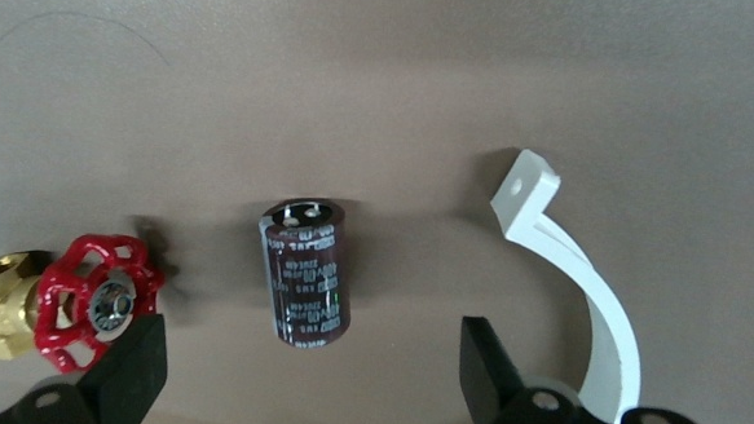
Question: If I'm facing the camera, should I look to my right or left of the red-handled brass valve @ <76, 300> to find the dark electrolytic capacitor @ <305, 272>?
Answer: left

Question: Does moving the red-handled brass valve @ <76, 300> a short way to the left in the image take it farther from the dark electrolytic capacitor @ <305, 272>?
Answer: yes

